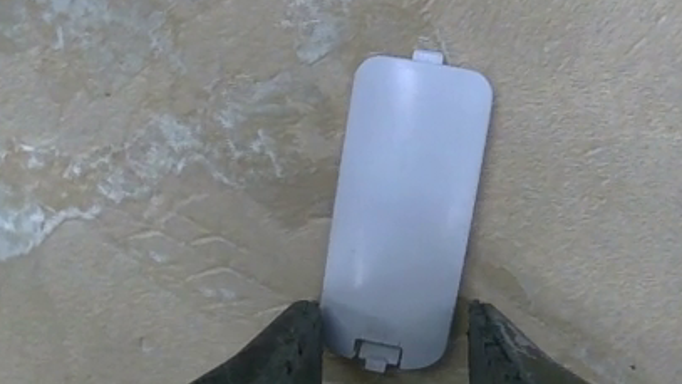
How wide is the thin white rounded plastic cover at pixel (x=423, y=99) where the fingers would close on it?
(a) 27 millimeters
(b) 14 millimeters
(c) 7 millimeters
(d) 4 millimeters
a
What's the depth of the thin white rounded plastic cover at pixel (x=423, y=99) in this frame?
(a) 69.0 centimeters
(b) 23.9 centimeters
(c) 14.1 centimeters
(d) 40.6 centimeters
c
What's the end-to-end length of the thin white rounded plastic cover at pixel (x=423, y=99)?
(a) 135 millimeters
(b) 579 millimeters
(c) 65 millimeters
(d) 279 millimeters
c
